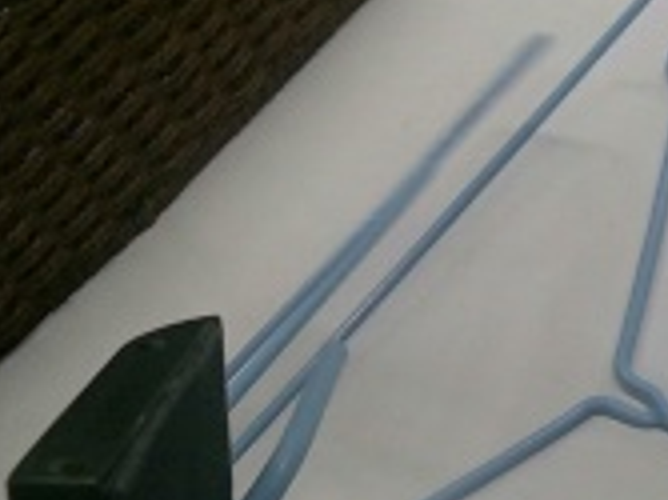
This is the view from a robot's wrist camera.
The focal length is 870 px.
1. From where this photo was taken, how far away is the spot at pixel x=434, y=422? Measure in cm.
27.2 cm
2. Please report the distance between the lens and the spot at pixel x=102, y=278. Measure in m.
0.410 m
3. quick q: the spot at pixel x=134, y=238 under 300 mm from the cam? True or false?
false
